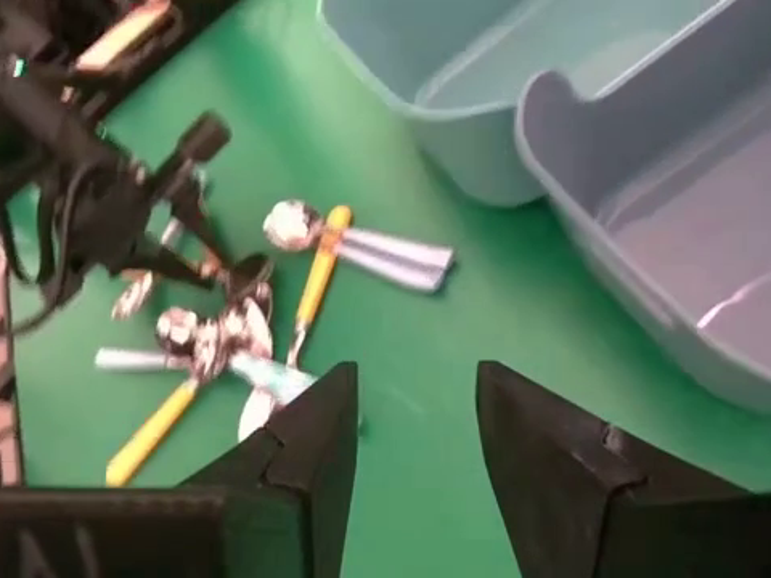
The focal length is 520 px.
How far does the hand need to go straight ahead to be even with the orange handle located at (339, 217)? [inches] 11.6 inches
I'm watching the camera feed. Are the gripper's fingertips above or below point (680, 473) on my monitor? above
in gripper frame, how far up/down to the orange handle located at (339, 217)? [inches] 1.1 inches down
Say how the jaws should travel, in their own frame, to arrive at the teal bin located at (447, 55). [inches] 2.0 inches to the right, 3.5 inches up, 13.7 inches forward
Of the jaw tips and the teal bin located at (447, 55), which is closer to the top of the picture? the teal bin located at (447, 55)
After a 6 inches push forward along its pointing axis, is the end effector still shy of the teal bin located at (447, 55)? yes
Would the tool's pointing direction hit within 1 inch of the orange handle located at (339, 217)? no
